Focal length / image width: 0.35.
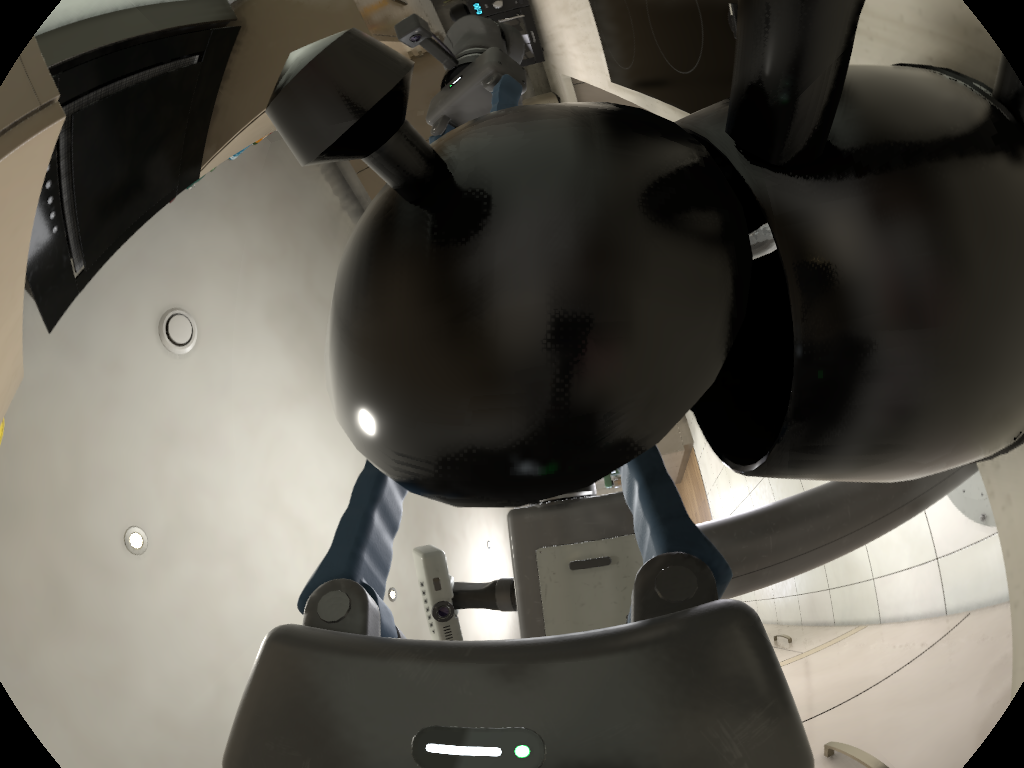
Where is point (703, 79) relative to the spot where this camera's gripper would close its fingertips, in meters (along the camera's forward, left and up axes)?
(0.071, -0.212, 0.337)

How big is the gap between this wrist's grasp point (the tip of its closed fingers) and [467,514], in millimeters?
2936

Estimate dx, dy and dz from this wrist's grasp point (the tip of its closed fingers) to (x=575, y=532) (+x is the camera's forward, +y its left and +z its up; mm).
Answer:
(324, -99, -219)

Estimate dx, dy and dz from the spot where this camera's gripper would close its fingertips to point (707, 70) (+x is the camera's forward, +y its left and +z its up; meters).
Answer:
(0.054, -0.209, 0.335)

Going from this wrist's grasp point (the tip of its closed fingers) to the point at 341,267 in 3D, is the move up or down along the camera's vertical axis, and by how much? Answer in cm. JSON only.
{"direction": "up", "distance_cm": 3.0}

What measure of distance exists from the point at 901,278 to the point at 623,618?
54.8cm

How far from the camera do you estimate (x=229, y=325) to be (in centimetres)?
106.3

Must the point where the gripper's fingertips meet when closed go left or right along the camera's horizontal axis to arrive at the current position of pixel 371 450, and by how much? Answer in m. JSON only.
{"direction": "left", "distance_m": 0.023}

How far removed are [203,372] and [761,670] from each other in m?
1.434

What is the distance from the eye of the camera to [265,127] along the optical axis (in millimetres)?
773

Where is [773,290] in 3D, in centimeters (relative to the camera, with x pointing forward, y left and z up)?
(15.2, -14.1, 5.0)

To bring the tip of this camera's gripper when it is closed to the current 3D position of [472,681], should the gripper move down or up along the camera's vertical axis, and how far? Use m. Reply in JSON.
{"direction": "down", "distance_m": 0.041}

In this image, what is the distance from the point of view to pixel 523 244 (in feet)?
0.145

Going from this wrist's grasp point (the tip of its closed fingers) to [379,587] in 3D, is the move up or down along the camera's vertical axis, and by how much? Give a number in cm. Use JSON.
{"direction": "down", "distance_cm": 5.5}

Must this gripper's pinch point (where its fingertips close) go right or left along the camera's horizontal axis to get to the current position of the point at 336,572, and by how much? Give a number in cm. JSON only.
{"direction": "left", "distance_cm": 4.3}

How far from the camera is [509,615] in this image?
3.174 m

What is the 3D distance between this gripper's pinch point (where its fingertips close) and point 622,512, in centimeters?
40.2

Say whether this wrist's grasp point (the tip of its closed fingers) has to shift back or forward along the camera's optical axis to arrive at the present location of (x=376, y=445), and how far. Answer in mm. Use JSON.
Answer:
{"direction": "back", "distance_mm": 117}

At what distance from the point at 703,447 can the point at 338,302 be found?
4287 mm

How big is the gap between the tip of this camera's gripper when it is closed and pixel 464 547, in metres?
2.830
